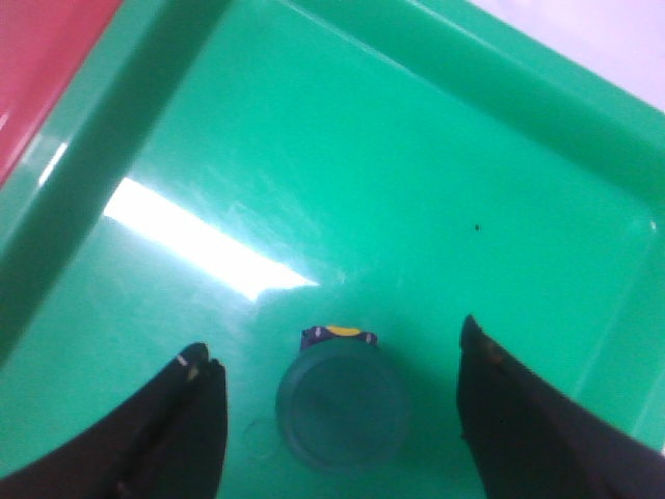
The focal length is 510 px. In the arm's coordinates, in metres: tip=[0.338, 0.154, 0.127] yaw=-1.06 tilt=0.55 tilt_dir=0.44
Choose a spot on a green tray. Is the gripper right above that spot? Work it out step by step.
Green tray: at (393, 168)
Where the gripper would land: (337, 369)
Offset right in the image ≈ 0.030 m
Offset up in the image ≈ 0.083 m
Image right, in the arm's axes = (cos(yaw), sin(yaw)) = (cos(-1.06), sin(-1.06)) = (0.489, -0.872)
Image up, in the arm's axes = (-sin(yaw), cos(yaw)) = (0.872, 0.489)
Move = offset right × image right + offset up × image up = 0.030 × (0.489, -0.872) + 0.083 × (0.872, 0.489) = (0.087, 0.014) m
Target = tip + move = (0.338, 0.154) + (0.087, 0.014) = (0.425, 0.168) m
Distance to move = √(0.087² + 0.014²) = 0.088 m
Lined up (within 0.02 m)? 0.088 ≥ 0.02, so no
